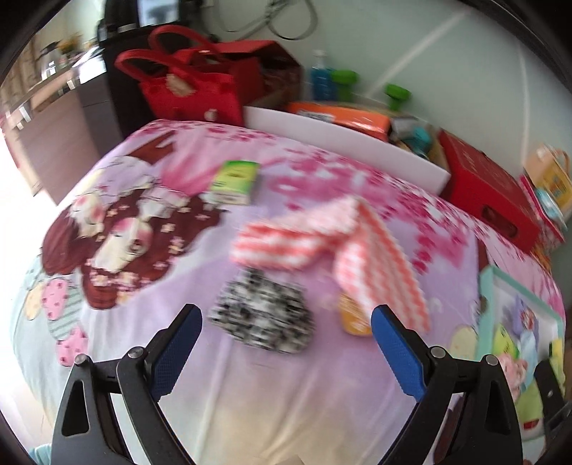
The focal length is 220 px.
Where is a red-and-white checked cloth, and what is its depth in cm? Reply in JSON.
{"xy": [332, 243], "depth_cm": 19.9}
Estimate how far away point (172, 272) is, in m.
0.20
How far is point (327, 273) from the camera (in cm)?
21.4
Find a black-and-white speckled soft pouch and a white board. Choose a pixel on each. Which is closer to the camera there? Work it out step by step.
Black-and-white speckled soft pouch: at (262, 316), depth ≈ 14.6 cm
White board: at (357, 142), depth ≈ 33.7 cm
Compare the depths: 14.6 < 33.7
Answer: black-and-white speckled soft pouch
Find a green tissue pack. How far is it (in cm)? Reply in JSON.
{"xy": [234, 180], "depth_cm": 25.3}
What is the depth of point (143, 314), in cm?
17.1
